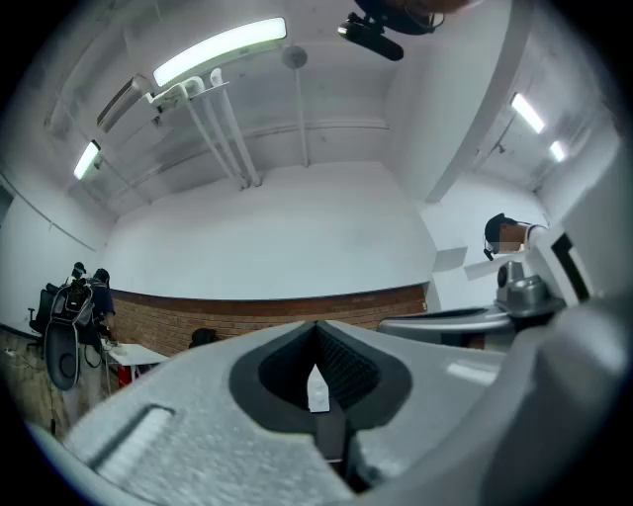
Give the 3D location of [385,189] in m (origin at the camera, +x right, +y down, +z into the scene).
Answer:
(0.838, -0.756, 1.613)

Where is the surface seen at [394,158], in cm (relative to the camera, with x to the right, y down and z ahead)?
(103.2, -122.7, 163.0)

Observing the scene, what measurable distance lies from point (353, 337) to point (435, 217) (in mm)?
1682

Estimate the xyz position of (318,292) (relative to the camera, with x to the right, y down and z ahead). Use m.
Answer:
(0.031, 0.316, 1.159)

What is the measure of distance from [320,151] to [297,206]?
2.895 feet

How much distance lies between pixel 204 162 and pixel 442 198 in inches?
118.36

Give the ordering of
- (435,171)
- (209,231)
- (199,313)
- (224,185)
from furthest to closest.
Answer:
1. (224,185)
2. (209,231)
3. (199,313)
4. (435,171)

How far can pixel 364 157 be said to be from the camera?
182.7cm

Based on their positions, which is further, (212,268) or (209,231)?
(209,231)

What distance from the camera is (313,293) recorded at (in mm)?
1159

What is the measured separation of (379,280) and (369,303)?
0.232m

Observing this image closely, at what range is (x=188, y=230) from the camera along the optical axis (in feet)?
4.878

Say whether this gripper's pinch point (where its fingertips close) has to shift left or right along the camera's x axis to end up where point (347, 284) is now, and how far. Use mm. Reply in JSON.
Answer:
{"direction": "right", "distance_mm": 255}

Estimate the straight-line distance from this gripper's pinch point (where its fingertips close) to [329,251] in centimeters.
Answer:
119.6

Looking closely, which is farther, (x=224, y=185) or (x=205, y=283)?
(x=224, y=185)

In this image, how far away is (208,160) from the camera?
1.550 meters

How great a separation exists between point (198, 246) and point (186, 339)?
0.989 m

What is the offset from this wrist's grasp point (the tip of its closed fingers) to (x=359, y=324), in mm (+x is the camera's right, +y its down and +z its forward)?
(365, 556, 1045)

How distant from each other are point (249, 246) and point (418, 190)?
1816 millimetres

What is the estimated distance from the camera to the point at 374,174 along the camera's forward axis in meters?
1.744

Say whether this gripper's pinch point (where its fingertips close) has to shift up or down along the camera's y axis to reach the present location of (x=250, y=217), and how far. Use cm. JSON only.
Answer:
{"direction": "up", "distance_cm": 42.1}

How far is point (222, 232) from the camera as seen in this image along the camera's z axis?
1.440m

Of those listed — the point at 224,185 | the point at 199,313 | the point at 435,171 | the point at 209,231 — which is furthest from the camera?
the point at 224,185

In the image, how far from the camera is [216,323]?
1178 mm

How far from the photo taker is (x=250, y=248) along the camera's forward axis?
1.345 metres

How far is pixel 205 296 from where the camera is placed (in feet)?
3.815
